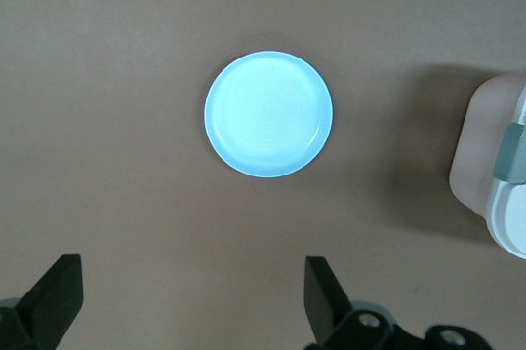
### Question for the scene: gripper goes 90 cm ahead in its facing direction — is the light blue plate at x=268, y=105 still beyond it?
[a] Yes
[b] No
b

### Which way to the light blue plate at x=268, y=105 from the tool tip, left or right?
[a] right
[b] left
a

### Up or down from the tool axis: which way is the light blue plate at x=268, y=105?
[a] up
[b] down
a

